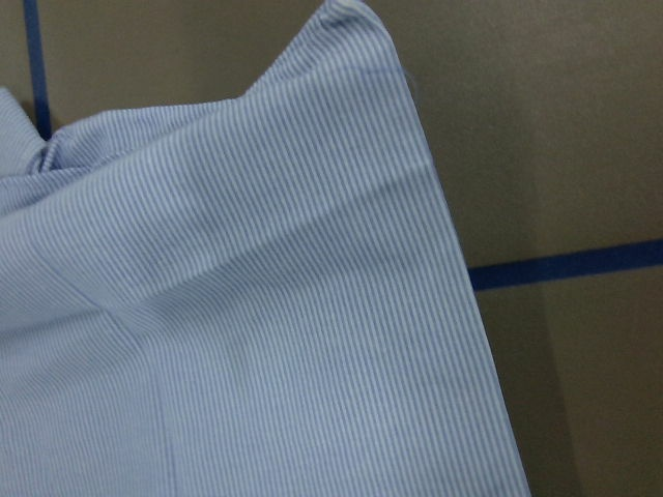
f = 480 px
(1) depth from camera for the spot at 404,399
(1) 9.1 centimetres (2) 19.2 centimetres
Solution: (2) 19.2 centimetres
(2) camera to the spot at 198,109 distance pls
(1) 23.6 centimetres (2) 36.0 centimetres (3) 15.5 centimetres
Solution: (1) 23.6 centimetres
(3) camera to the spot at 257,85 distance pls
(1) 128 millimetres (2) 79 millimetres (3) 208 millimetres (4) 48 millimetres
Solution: (3) 208 millimetres
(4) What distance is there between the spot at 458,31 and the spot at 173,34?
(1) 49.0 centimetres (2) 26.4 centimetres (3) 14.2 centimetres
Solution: (3) 14.2 centimetres
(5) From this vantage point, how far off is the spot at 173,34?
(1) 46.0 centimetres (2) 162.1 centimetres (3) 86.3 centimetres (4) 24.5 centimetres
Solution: (4) 24.5 centimetres
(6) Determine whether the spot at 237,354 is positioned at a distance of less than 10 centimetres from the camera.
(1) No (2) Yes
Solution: (1) No
